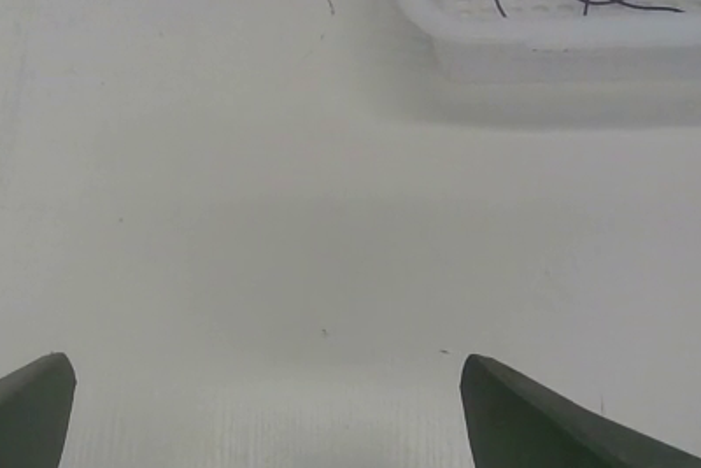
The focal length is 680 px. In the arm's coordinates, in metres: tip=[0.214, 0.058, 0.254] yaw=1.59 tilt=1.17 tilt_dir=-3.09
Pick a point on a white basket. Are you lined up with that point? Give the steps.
White basket: at (582, 28)
Where the gripper would land if lowered straight down: (309, 447)
Offset right in the picture ~ 0.142 m
Offset up in the picture ~ 0.191 m
Picture right, in the arm's axes = (cos(yaw), sin(yaw)) = (cos(1.59), sin(1.59)) = (-0.019, 1.000)
Picture up, in the arm's axes = (-sin(yaw), cos(yaw)) = (-1.000, -0.019)
Move = offset right * picture right + offset up * picture up = 0.142 * (-0.019, 1.000) + 0.191 * (-1.000, -0.019) = (-0.194, 0.138) m
Goal = tip + move = (0.214, 0.058) + (-0.194, 0.138) = (0.020, 0.196) m
Distance to move = sqrt((-0.194)**2 + 0.138**2) = 0.238 m
Lined up (within 0.02 m)? 0.238 >= 0.02, so no
